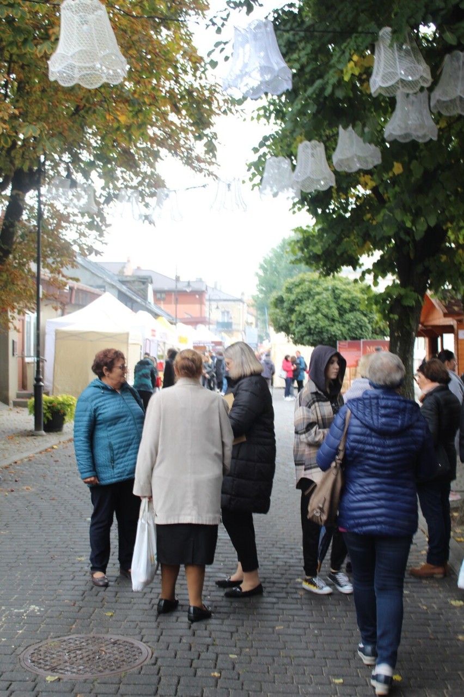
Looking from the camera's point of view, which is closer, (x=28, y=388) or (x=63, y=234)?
(x=63, y=234)

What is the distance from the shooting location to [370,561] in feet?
14.3

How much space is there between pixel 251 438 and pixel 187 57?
8.95 metres

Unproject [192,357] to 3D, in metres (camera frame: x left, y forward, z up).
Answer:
(0.28, 5.32, -0.06)

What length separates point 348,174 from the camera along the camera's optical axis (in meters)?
10.4

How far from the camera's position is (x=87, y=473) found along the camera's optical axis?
5.98 metres

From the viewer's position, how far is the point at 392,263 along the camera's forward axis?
416 inches

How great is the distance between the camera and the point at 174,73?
12.5 metres

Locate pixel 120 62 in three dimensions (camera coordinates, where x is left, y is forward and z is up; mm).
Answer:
(901, 6086, 2296)

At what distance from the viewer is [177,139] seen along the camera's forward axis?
45.5 feet

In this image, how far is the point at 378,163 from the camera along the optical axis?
7.86m

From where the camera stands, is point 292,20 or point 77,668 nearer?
point 77,668

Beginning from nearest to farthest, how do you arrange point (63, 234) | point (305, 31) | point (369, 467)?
point (369, 467) → point (305, 31) → point (63, 234)

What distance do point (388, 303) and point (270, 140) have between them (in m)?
3.01

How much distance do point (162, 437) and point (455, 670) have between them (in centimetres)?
231

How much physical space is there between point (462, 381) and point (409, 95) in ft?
14.3

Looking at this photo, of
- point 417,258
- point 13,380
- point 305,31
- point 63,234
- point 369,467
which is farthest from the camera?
point 13,380

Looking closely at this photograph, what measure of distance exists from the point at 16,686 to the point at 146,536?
1.35m

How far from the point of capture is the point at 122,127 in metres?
11.9

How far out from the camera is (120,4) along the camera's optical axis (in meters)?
10.6

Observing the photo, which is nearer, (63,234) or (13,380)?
(63,234)

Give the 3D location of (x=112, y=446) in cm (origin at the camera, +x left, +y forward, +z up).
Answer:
(96, 605, -78)

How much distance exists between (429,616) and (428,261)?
6.41 meters
